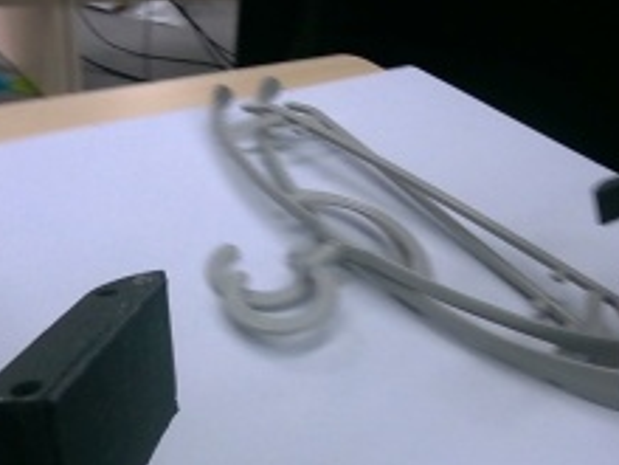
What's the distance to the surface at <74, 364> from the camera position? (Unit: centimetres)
7.2 centimetres.
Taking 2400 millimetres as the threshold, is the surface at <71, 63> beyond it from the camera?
Nope.
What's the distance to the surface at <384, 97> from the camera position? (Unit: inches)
25.0 inches.
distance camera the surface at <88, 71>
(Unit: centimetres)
195.4 centimetres.
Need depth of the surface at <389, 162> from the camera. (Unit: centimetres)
47.7 centimetres.
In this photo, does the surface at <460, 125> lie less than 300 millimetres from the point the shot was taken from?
Nope.
